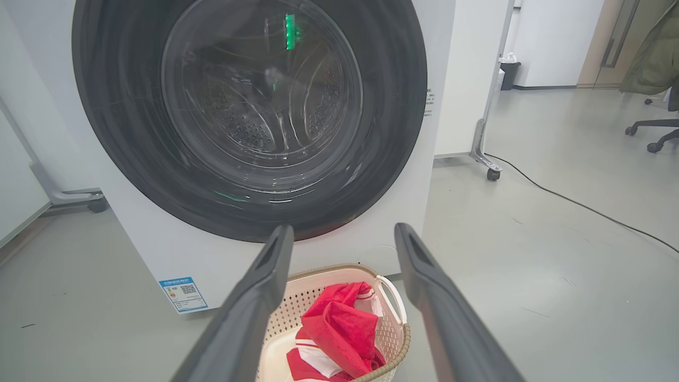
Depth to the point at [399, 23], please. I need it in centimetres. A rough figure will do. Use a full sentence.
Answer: From the viewpoint of this photo, the point at [399, 23] is 34 centimetres away.
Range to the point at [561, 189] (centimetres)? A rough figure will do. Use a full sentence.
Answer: The point at [561, 189] lies at roughly 107 centimetres from the camera.
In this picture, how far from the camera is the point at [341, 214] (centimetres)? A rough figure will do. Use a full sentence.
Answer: The point at [341, 214] is at a depth of 48 centimetres.
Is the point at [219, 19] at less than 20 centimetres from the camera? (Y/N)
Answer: N.
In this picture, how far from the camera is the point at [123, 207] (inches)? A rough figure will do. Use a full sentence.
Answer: Relative to the camera, the point at [123, 207] sits at a depth of 18 inches.
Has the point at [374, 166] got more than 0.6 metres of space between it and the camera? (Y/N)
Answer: N.
